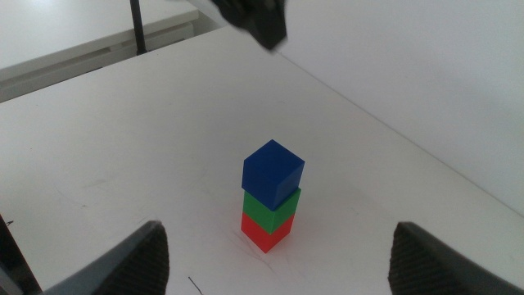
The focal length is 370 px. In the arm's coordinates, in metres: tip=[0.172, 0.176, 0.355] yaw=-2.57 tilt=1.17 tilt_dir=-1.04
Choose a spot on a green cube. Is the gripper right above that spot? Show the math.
Green cube: at (268, 218)
Where the gripper would land: below the picture
Gap right in the picture ≈ 0.028 m
Gap up in the picture ≈ 0.195 m
Picture right, in the arm's axes = (cos(yaw), sin(yaw)) = (cos(-2.57), sin(-2.57)) = (-0.841, -0.541)
Picture up, in the arm's axes = (-sin(yaw), cos(yaw)) = (0.541, -0.841)
Move = gap right × picture right + gap up × picture up = 0.028 × (-0.841, -0.541) + 0.195 × (0.541, -0.841) = (0.082, -0.179) m
Target = tip + move = (0.172, 0.176) + (0.082, -0.179) = (0.254, -0.003) m
Distance to move = √(0.082² + (-0.179)²) = 0.197 m
Lined up (within 0.02 m)? 0.197 ≥ 0.02, so no
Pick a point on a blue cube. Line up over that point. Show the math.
Blue cube: at (273, 167)
Where the gripper would land: below the picture
Gap right in the picture ≈ 0.025 m
Gap up in the picture ≈ 0.210 m
Picture right, in the arm's axes = (cos(yaw), sin(yaw)) = (cos(-2.57), sin(-2.57)) = (-0.841, -0.541)
Picture up, in the arm's axes = (-sin(yaw), cos(yaw)) = (0.541, -0.841)
Move = gap right × picture right + gap up × picture up = 0.025 × (-0.841, -0.541) + 0.210 × (0.541, -0.841) = (0.093, -0.190) m
Target = tip + move = (0.172, 0.176) + (0.093, -0.190) = (0.265, -0.014) m
Distance to move = √(0.093² + (-0.190)²) = 0.212 m
Lined up to begin with (within 0.02 m)? 0.212 ≥ 0.02, so no
